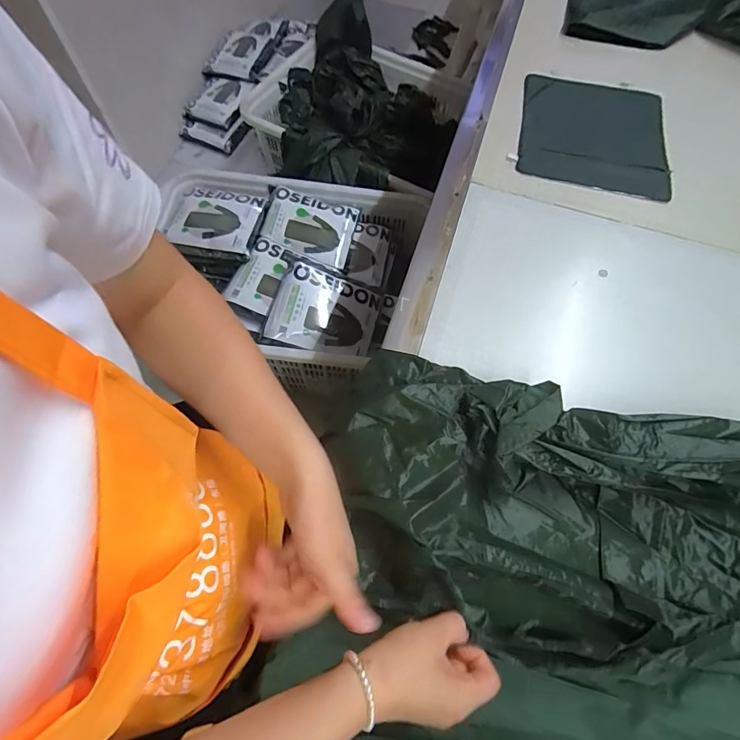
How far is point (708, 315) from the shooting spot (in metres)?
0.610

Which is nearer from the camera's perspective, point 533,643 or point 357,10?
point 533,643

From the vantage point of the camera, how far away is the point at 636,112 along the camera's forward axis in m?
0.832

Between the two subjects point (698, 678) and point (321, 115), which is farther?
point (321, 115)

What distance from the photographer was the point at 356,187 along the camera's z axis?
4.250 feet

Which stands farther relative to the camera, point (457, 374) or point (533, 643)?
point (457, 374)

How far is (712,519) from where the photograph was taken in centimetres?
45.1

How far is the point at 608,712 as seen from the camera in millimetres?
398

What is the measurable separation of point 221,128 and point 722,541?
6.945 ft

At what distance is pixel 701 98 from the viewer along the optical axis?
1063 millimetres

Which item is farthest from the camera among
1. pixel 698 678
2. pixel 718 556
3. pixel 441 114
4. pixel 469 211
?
pixel 441 114

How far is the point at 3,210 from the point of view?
0.546ft

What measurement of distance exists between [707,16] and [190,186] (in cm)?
134.5

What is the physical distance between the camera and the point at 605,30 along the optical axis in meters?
0.921

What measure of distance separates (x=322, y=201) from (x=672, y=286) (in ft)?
3.150

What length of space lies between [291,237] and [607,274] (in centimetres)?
87.2

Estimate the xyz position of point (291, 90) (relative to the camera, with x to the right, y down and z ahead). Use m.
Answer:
(-0.266, -0.980, 1.561)

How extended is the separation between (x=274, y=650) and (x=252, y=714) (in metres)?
0.151

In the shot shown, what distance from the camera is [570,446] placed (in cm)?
45.1

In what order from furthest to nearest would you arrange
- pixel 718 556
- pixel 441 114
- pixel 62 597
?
pixel 441 114, pixel 718 556, pixel 62 597

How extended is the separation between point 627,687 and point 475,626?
204mm

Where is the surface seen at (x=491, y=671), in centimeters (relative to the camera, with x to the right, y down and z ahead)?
(9.7, 23.7, 31.8)

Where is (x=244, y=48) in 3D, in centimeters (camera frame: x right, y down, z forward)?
(-51.4, -133.6, 187.4)
